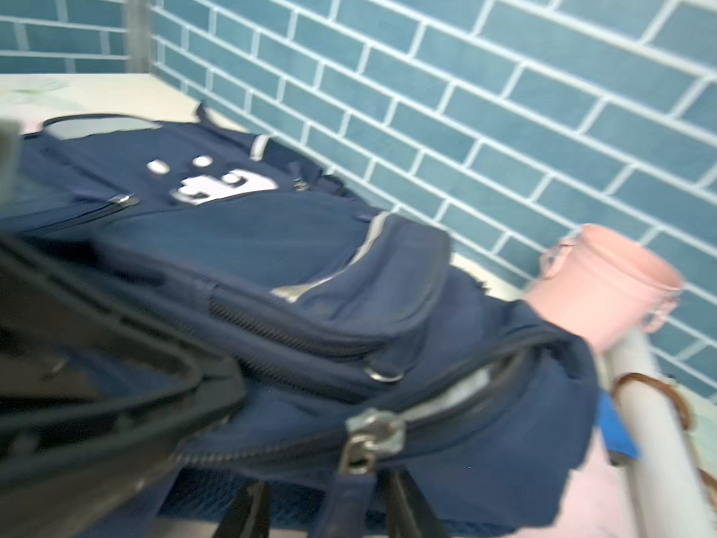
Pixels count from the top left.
whats closer to the camera the surface at (635,290) or the surface at (467,176) Answer: the surface at (635,290)
Is the surface at (680,268) further away from the camera than the surface at (689,36)? Answer: yes
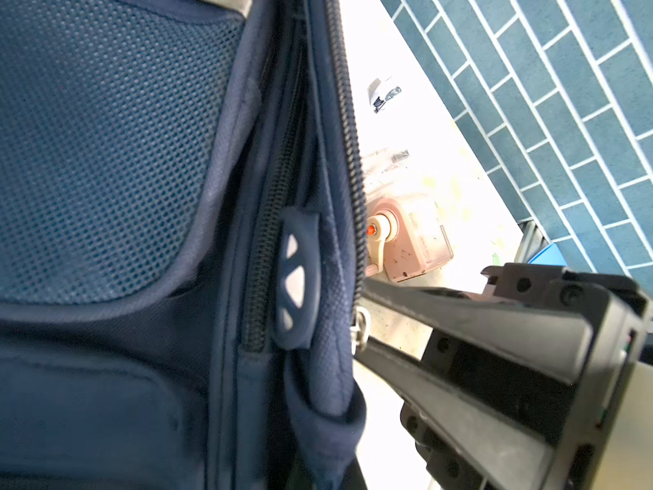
whats closer to the camera the surface at (219,97) or the surface at (648,196) Answer: the surface at (219,97)
Is the surface at (177,200) further away from the camera than the surface at (375,119)? Answer: no
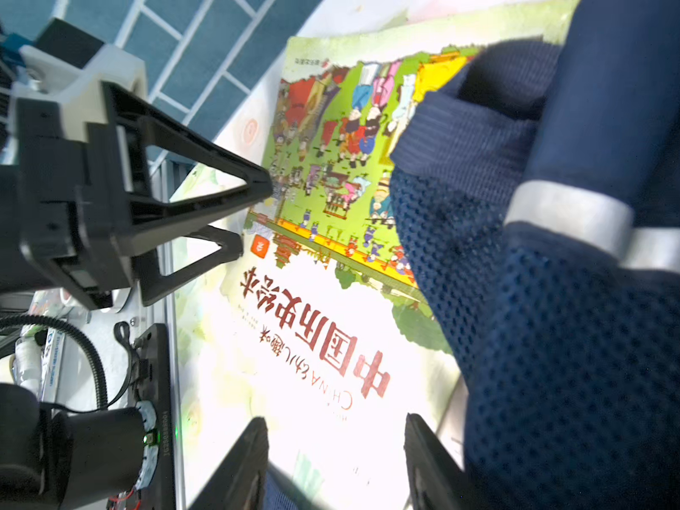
whats closer to the camera the surface at (420,321) or the surface at (83,213) Answer: the surface at (83,213)
Is the surface at (307,378) further away from the camera than the surface at (231,297)? Answer: no
